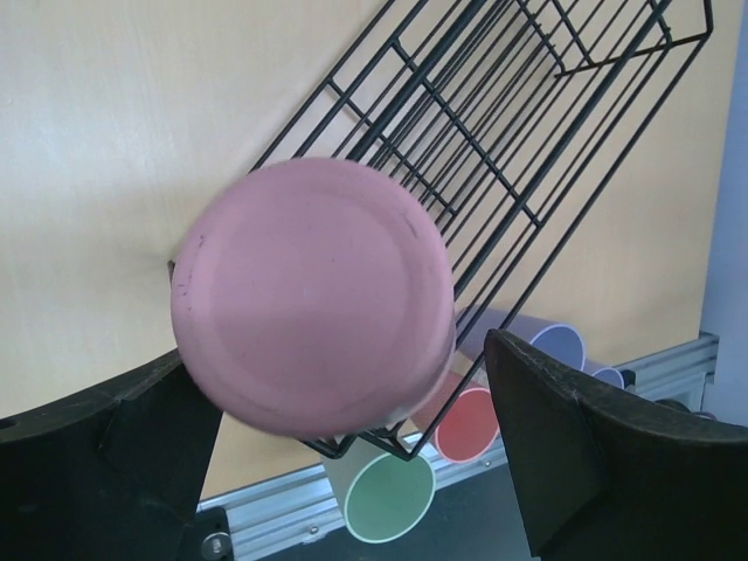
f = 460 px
1. How distant is the rack seen at (486, 104) from the gripper fingertips? [metres] Number only.
0.419
2. The cup seen at (382, 491): how far in front of the fingers, along the direction the hand points? [metres] Number only.
0.040
3. side-to-side offset of the cup seen at (382, 491) from fingertips
[metres] Number only. Count right as positive.
0.011
